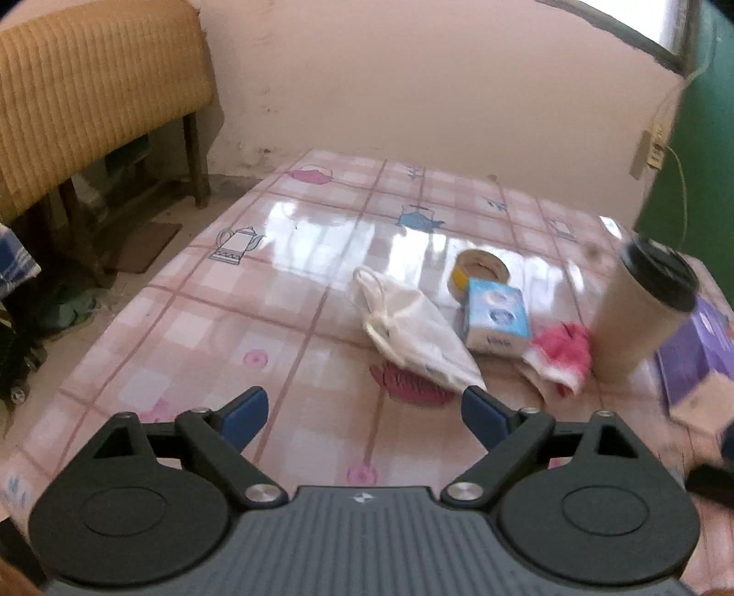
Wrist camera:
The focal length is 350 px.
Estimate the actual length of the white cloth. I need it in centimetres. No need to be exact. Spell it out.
Twelve centimetres
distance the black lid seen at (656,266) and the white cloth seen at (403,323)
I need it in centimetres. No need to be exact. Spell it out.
Twenty centimetres
